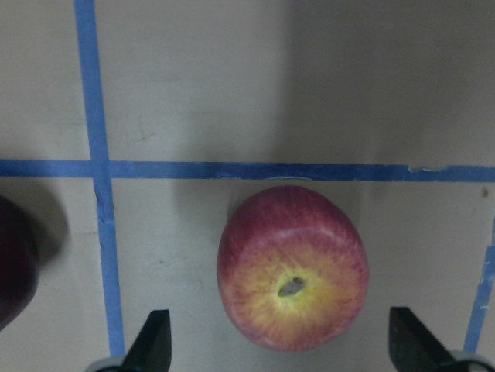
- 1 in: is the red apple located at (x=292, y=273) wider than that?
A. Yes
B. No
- A.
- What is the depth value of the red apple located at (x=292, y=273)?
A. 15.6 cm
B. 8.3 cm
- A.
